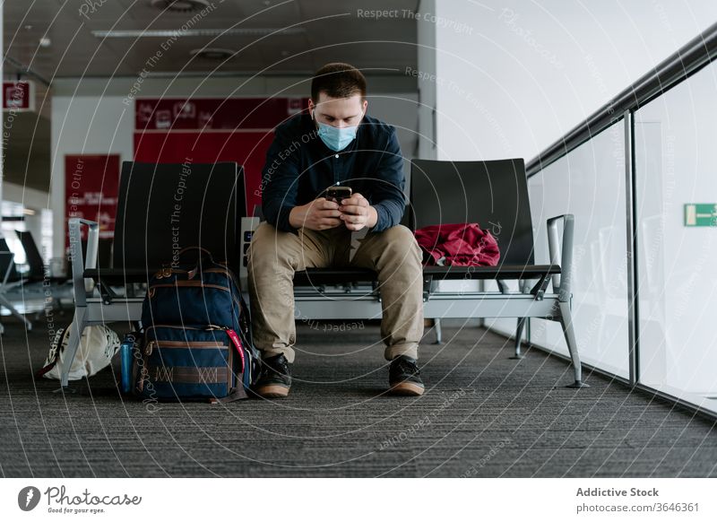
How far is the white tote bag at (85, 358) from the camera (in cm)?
243.0
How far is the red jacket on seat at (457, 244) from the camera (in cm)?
239.1
